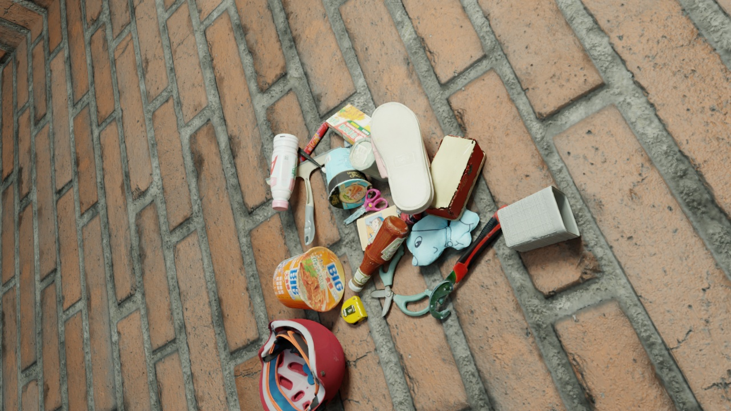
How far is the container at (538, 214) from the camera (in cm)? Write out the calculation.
Opposite edges: (502, 232), (571, 208)
Actual size across the line of sight ≈ 13.6 cm
Size in pixels = √((571 − 502)² + (232 − 208)²) = 73 px
Focal length ≈ 520 px
Distance = focal length × actual size / size in pixels = 520 × 13.6 / 73 = 96.9 cm
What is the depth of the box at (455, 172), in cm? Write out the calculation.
Opposite edges: (469, 138), (436, 215)
Actual size across the line of sight ≈ 17.5 cm
Size in pixels = √((469 − 436)² + (215 − 138)²) = 84 px
Distance = focal length × actual size / size in pixels = 520 × 17.5 / 84 = 108.3 cm
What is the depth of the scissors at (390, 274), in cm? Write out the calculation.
Opposite edges: (393, 257), (427, 312)
Actual size across the line of sight ≈ 14.4 cm
Size in pixels = √((427 − 393)² + (312 − 257)²) = 65 px
Distance = focal length × actual size / size in pixels = 520 × 14.4 / 65 = 115.2 cm
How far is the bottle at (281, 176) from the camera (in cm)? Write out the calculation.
Opposite edges: (287, 133), (278, 211)
Actual size across the line of sight ≈ 20.2 cm
Size in pixels = √((287 − 278)² + (211 − 133)²) = 79 px
Distance = focal length × actual size / size in pixels = 520 × 20.2 / 79 = 133.0 cm
